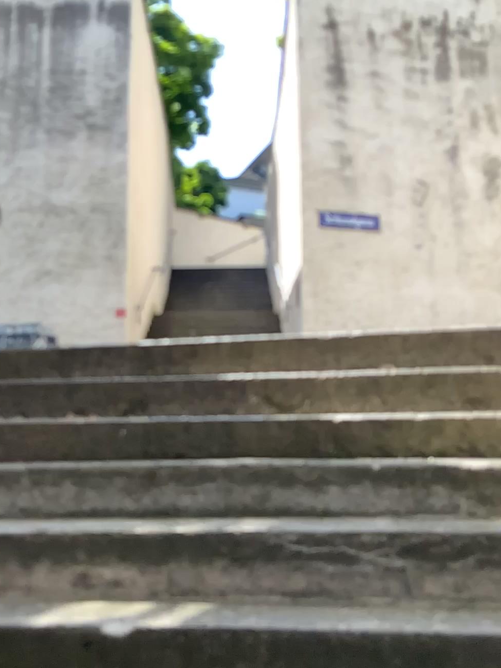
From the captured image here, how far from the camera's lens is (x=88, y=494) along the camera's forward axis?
7.67 ft

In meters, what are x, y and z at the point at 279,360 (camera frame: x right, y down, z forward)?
(0.11, 0.10, 3.03)

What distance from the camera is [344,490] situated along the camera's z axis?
2256 millimetres

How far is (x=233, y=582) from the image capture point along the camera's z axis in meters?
1.93

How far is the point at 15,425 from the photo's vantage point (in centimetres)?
287

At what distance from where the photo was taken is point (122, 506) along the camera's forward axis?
225 cm

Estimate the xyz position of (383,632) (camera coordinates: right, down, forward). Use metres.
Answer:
(0.28, 0.63, 1.66)

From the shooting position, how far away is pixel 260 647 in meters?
1.66

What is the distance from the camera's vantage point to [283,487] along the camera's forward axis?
2304mm

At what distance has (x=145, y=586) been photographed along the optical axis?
1.95m

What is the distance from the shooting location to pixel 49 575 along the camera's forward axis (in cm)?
200
